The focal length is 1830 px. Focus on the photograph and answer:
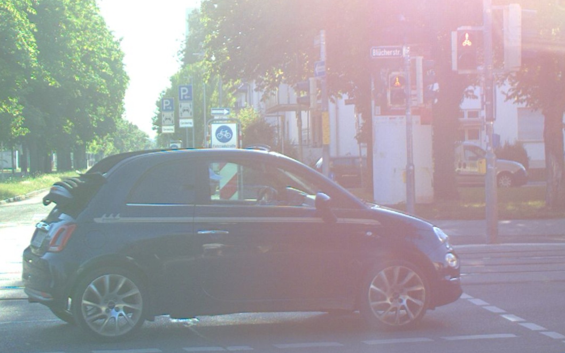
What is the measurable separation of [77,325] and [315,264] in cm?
194

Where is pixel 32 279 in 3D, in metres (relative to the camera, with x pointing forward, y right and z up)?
(13.74, -1.88, -0.77)

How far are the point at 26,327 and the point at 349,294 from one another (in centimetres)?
282

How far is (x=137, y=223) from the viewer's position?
1403cm

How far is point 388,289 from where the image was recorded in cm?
1449

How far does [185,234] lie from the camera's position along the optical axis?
1414 centimetres

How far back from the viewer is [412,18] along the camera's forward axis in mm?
39676

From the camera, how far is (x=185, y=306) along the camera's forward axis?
14.1 m

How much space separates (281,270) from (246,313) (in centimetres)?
43

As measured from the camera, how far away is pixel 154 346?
1396 cm

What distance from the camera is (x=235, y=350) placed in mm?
13618

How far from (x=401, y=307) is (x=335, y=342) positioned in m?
0.86

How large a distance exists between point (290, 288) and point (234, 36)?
143 feet

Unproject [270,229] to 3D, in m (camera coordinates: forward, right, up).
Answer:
(14.23, -0.09, -0.41)

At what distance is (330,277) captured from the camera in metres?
14.5

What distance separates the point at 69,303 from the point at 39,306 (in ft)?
0.80

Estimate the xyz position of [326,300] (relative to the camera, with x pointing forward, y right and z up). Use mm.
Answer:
(14397, 343, -965)

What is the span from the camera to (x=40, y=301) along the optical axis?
1369 cm
